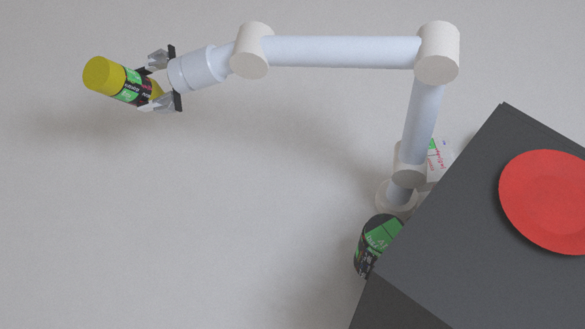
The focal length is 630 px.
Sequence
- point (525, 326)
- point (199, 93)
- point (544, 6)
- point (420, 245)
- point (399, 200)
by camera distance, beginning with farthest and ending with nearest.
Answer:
1. point (544, 6)
2. point (199, 93)
3. point (399, 200)
4. point (420, 245)
5. point (525, 326)

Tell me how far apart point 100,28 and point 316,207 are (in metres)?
0.735

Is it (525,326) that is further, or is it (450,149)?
(450,149)

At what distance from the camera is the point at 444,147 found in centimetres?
139.8

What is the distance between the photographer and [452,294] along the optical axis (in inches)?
33.62

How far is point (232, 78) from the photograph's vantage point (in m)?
1.527

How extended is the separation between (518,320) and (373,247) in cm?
35.0

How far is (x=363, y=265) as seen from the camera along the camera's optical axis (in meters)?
1.215

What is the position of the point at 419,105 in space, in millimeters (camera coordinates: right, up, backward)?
(211, 98, -1049)

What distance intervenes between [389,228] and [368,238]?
0.045 metres

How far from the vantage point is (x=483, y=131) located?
1.009m

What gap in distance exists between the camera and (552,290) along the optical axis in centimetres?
86.5

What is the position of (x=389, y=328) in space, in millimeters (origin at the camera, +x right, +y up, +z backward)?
(147, -249, -960)

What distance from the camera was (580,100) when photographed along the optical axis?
1.547 metres

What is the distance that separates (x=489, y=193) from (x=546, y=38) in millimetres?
889

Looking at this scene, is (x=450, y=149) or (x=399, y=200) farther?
(x=450, y=149)

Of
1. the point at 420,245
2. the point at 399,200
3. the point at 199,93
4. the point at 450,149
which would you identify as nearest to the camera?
the point at 420,245

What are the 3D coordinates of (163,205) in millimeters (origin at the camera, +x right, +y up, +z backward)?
(-271, -86, -1328)

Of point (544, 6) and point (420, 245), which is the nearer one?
point (420, 245)

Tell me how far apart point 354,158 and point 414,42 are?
48.6 cm

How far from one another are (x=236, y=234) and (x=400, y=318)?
47.8 centimetres

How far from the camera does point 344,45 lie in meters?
1.003

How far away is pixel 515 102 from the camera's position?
1.533m
